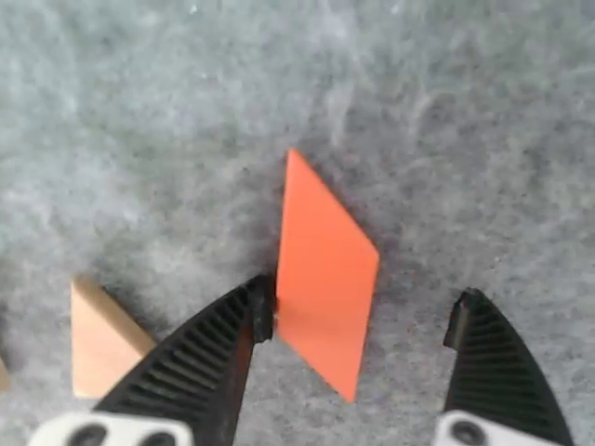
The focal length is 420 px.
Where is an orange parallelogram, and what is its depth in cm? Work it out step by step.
Pixel: (325, 280)
Opposite edges: (276, 271), (376, 280)
Apparent size = √((376 − 276)² + (280 − 271)²) = 100 px
Real size ≈ 2.8 cm
Depth = focal length × real size ÷ apparent size = 420 × 2.8 ÷ 100 = 11.8 cm
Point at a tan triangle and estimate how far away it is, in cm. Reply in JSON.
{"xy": [98, 339], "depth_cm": 11.8}
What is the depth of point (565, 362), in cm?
13.1
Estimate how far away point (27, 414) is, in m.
0.14
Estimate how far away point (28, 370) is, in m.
0.13
